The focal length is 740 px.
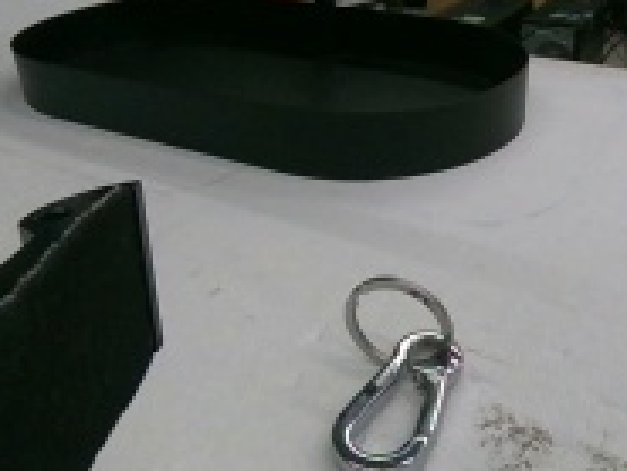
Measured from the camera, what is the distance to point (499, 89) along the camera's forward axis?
302 millimetres

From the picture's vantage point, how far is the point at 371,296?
0.231 metres

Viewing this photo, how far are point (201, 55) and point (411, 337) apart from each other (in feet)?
1.058

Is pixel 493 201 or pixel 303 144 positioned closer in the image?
pixel 493 201

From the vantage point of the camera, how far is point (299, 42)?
0.461m

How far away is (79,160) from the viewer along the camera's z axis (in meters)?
0.344

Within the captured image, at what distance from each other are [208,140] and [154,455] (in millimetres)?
176

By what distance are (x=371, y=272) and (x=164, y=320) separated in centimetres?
6.5

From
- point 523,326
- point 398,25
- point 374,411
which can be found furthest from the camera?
point 398,25

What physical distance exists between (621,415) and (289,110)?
0.177m

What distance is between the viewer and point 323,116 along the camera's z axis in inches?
11.58

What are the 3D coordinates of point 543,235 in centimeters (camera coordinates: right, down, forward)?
(8.2, 0.0, 25.3)

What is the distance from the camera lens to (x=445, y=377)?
0.613ft

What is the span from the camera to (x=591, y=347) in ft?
0.653

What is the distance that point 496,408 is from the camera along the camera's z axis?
0.604 ft

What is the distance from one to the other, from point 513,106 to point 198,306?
0.549ft

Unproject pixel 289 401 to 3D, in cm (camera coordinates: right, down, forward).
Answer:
(-0.5, 4.2, 19.5)

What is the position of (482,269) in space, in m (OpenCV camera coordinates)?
(0.056, 0.011, 0.239)

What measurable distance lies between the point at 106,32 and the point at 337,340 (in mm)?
344

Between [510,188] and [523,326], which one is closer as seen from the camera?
[523,326]

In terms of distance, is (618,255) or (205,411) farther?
(618,255)

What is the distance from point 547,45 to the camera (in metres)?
1.703

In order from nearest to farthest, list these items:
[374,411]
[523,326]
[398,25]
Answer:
[374,411] → [523,326] → [398,25]
